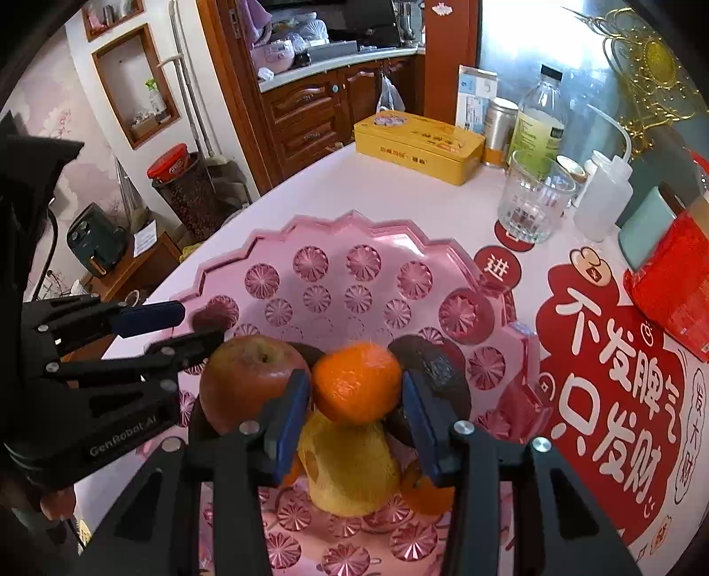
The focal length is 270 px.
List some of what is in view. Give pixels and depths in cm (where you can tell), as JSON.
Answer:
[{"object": "dark avocado", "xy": [434, 368], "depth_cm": 14.6}, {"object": "yellow tin", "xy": [417, 144], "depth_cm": 31.5}, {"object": "yellow pear", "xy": [349, 465], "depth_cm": 12.0}, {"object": "red mat", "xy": [621, 355]}, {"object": "apple", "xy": [247, 377], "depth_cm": 12.8}, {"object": "red disc", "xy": [496, 268], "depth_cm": 25.4}]

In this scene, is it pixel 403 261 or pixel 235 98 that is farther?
pixel 235 98

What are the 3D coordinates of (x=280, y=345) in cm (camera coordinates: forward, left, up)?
(15.4, 4.4, -2.3)

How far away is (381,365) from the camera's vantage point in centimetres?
11.3

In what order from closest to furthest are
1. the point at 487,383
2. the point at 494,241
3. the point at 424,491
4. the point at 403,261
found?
the point at 424,491, the point at 487,383, the point at 403,261, the point at 494,241

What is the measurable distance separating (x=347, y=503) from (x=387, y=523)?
0.135 feet

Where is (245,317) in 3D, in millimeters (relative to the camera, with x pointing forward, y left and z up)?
(210, 90, -10)

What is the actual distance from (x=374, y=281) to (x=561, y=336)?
19.5 centimetres

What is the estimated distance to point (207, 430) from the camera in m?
0.145

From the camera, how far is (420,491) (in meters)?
0.113

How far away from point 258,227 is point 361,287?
0.177 metres

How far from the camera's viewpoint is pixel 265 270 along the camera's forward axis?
0.213 m

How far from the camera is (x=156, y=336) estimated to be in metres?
0.245

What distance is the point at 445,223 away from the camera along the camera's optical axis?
0.954ft

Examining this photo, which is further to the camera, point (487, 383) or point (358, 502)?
point (487, 383)

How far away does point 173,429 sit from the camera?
148 millimetres

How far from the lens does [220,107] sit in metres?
0.773

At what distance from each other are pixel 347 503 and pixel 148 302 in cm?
31.8
